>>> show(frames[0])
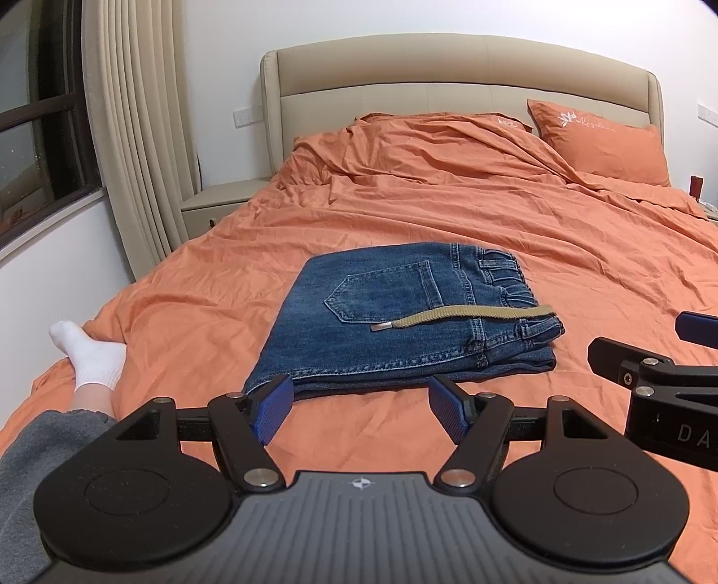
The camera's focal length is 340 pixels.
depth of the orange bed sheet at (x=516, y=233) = 59.9 centimeters
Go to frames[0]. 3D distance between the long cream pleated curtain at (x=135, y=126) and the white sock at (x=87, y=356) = 117.3 centimeters
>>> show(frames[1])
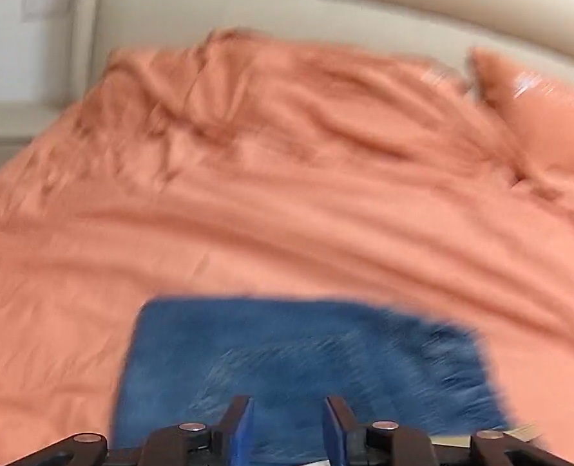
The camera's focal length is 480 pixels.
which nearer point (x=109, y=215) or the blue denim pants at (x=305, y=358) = the blue denim pants at (x=305, y=358)
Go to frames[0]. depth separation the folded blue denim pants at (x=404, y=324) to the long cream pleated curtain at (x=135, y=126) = 67.8 centimeters
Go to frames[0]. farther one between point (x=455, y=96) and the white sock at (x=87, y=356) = point (x=455, y=96)
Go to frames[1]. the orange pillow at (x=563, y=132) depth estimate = 120.4 centimeters
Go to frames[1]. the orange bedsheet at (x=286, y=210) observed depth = 73.3 centimeters
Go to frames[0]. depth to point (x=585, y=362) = 32.7 centimeters
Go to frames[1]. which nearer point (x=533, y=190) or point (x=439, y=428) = point (x=439, y=428)
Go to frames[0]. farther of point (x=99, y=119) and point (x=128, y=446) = point (x=99, y=119)
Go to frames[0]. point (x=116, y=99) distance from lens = 89.4 centimeters
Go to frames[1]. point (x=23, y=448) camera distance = 30.6 centimeters
